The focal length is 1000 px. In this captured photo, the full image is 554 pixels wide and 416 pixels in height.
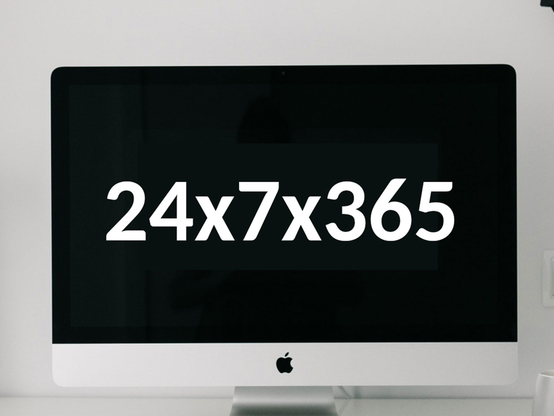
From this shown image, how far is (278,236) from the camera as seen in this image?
1.58m

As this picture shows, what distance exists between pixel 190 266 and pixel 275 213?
157 millimetres

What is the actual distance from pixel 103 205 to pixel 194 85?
237 millimetres

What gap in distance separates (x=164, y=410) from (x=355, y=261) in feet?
1.43

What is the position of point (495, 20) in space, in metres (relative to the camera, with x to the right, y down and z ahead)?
(0.39, -0.33, 1.78)

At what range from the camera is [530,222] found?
1.81 meters

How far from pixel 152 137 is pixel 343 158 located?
301mm

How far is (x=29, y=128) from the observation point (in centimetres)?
181

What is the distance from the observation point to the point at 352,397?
180cm

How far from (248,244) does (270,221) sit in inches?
2.0

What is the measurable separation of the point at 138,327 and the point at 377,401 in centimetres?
47

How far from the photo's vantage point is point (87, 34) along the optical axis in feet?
5.86

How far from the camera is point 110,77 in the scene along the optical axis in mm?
1563

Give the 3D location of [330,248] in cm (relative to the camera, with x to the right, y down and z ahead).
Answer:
(8, 6, 158)

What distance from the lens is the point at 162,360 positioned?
5.12 ft

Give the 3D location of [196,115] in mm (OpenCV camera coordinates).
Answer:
(-127, -144, 1569)

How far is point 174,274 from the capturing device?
1.58 meters

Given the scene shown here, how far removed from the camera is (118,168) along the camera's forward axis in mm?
1574
